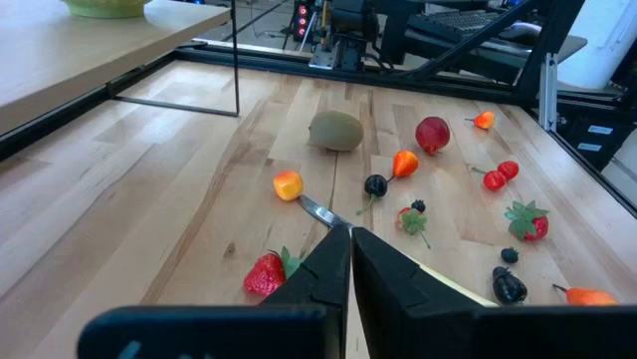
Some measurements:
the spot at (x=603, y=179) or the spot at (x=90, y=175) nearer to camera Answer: the spot at (x=90, y=175)
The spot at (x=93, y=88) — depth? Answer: 20.3 centimeters
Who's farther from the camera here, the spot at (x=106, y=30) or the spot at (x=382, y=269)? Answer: the spot at (x=106, y=30)
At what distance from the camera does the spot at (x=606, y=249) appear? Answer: 33.1 centimeters
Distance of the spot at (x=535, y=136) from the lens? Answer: 55.1 centimeters
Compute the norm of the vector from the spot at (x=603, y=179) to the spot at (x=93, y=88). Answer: 59.9 centimeters
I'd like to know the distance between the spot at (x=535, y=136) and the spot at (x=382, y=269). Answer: 60.4 centimeters
